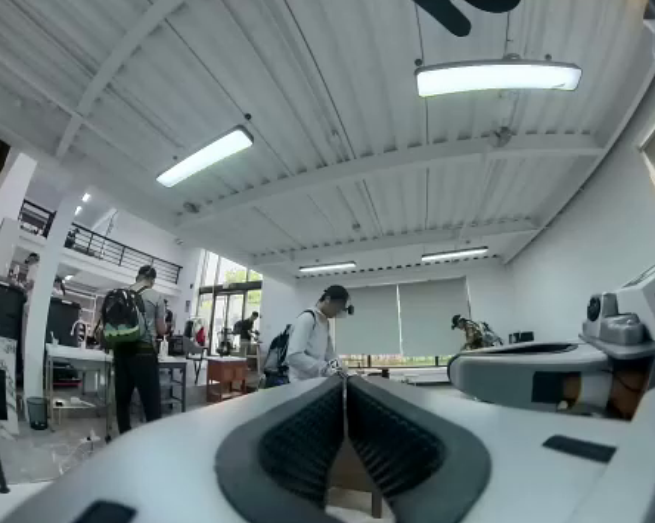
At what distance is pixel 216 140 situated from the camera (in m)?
1.53

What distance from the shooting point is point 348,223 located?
11.148 feet

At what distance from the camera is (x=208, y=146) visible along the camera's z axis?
156.8 cm

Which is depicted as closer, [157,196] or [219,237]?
[157,196]

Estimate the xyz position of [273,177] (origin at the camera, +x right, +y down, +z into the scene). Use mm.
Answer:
(-613, -952, 2420)

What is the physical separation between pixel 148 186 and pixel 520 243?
20.226 feet

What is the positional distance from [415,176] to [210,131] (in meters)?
2.14

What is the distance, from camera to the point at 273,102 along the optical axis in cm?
154.4

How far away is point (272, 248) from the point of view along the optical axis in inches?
171.50

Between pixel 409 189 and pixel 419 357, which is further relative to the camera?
pixel 419 357

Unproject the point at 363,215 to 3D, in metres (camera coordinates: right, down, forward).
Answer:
(0.519, -0.667, 3.160)

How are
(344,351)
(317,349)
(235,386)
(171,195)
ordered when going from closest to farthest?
(317,349) < (171,195) < (235,386) < (344,351)

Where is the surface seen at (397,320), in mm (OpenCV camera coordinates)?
(1729, 1466, 5229)

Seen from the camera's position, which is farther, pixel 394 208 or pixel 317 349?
pixel 394 208

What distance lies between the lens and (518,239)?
346.8cm

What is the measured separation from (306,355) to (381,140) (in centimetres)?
193.4

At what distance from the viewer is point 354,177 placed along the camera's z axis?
2105 millimetres

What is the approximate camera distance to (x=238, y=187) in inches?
101.82

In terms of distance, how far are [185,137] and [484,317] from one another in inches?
241.88

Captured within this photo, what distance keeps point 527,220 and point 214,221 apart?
510.3 cm

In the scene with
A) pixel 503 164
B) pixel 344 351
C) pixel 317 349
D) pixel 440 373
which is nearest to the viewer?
pixel 317 349

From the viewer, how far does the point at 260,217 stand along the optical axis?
3245 millimetres

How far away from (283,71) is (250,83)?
0.28m
